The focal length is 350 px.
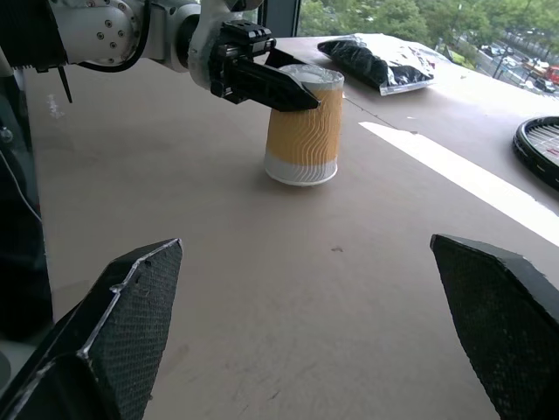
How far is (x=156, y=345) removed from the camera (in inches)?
3.14

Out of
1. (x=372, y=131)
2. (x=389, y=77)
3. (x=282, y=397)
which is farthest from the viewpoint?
(x=389, y=77)

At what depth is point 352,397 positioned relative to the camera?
172mm

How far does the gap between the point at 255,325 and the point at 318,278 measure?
5.5cm

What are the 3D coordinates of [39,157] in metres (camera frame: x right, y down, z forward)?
(-0.213, -0.048, 0.307)

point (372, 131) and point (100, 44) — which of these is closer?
point (100, 44)

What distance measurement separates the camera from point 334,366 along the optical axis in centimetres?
18.4

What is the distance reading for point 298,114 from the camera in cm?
28.5

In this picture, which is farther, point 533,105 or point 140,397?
point 533,105

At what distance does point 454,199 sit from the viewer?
31.4 cm

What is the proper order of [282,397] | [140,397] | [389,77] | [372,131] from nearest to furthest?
1. [140,397]
2. [282,397]
3. [372,131]
4. [389,77]

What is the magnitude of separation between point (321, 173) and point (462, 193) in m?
0.135

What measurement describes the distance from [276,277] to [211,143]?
180 mm

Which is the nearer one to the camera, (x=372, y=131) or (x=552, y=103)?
(x=372, y=131)

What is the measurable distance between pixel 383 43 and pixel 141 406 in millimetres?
620

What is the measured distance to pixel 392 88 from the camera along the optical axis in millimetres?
502

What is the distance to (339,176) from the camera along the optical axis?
32.5 centimetres

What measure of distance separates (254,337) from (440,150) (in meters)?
0.312

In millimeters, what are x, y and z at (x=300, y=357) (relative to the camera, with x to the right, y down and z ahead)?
(14, 80, 187)

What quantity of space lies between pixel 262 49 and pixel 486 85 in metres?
0.529

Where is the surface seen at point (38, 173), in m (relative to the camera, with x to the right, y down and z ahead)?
(-0.201, -0.031, 0.290)

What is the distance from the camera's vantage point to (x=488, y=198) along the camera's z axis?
0.320m

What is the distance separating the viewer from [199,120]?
38.7 cm
